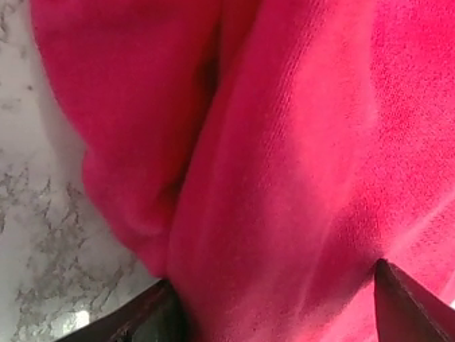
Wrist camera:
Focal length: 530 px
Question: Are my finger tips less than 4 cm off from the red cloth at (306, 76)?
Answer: no

